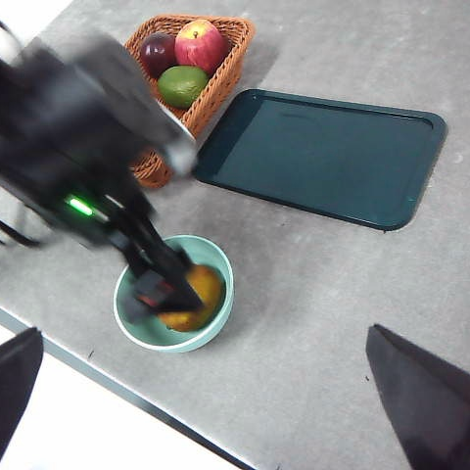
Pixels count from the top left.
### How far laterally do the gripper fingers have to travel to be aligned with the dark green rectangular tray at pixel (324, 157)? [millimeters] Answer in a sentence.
The TCP must translate sideways to align with the dark green rectangular tray at pixel (324, 157), by 140 mm to the right.

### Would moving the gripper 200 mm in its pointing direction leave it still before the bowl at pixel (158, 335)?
yep

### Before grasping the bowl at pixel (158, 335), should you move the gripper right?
nope

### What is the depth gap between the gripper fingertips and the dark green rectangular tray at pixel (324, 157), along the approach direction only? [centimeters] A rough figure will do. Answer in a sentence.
Moving straight along its axis, the tool tip reaches the level of the dark green rectangular tray at pixel (324, 157) after 41 cm.

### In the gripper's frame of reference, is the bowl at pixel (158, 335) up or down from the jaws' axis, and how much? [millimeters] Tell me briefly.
Move 175 mm down.

